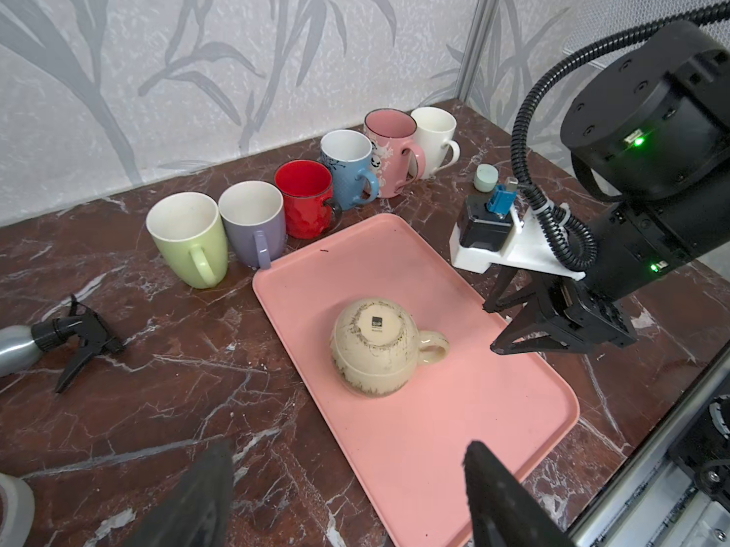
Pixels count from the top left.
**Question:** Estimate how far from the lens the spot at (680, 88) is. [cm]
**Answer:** 17.3 cm.

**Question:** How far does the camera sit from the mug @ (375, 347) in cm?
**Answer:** 33.1 cm.

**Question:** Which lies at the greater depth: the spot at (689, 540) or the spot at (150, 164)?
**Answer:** The spot at (150, 164).

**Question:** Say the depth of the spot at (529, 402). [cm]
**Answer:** 40.9 cm.

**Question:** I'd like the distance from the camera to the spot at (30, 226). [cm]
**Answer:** 49.6 cm.

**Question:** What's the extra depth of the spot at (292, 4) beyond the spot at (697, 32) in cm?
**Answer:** 40.1 cm.

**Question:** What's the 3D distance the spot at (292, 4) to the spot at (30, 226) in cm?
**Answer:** 54.4 cm.

